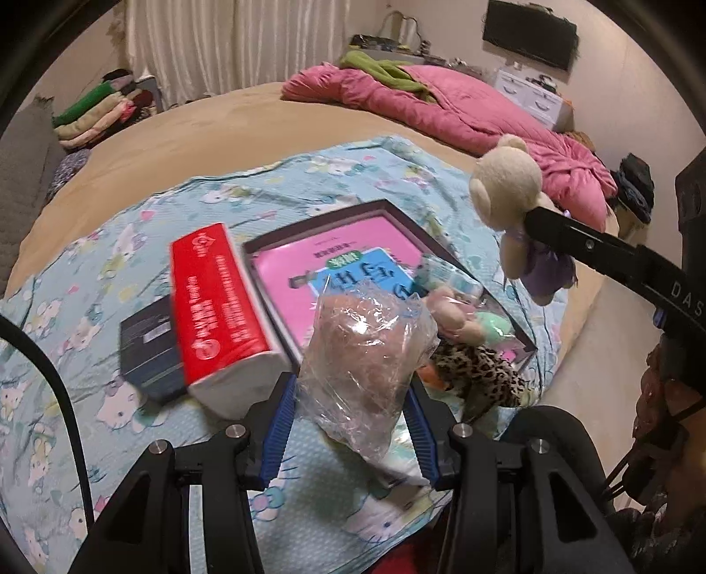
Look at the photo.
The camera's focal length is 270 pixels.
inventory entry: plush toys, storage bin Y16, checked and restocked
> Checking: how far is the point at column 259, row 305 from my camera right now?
8.3 inches
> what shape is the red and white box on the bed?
a long rectangular box
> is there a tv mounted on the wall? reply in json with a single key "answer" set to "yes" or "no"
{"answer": "yes"}
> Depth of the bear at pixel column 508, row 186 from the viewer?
4.2 inches
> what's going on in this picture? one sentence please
a gripper is holding something in clear plastic over a bed with a light blue patterned sheet, with boxes and a tray of small items on it, while another gripper on the right holds a small stuffed bear.
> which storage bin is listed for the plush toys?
bin Y16
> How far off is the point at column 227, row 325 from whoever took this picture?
7.3 inches
